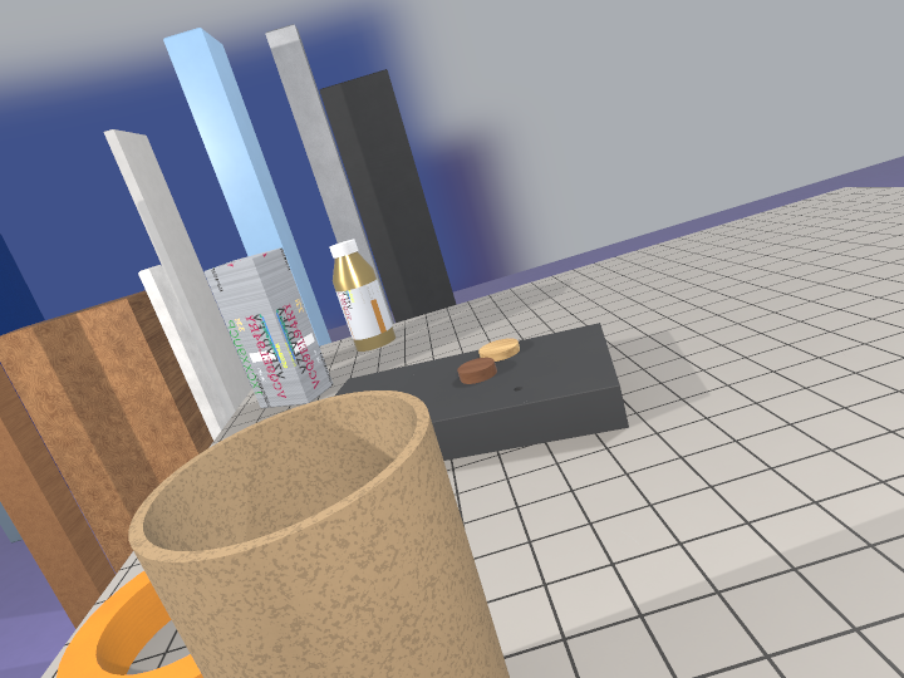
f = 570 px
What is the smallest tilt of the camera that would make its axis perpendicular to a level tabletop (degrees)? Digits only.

74

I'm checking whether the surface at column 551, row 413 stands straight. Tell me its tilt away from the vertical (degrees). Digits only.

0

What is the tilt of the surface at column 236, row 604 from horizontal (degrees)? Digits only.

89

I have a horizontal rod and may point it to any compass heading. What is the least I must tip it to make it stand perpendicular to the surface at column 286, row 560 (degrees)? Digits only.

1

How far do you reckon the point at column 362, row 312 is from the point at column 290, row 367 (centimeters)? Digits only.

14

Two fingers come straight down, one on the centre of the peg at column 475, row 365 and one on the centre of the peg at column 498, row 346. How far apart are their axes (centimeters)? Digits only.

4

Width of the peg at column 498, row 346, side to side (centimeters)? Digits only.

3

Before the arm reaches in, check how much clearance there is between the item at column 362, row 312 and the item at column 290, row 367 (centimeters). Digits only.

9

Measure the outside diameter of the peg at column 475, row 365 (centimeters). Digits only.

3

